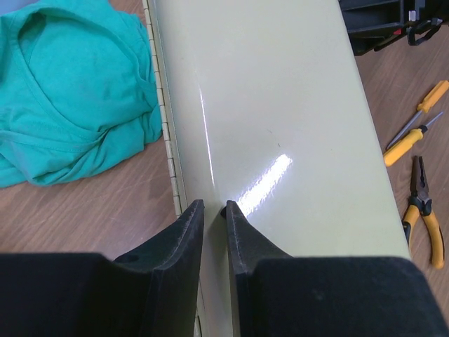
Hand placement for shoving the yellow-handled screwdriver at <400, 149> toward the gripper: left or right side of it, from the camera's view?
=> right
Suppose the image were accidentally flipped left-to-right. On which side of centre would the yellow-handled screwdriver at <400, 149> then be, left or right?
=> left
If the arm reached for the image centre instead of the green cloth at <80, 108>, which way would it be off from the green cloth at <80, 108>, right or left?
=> right
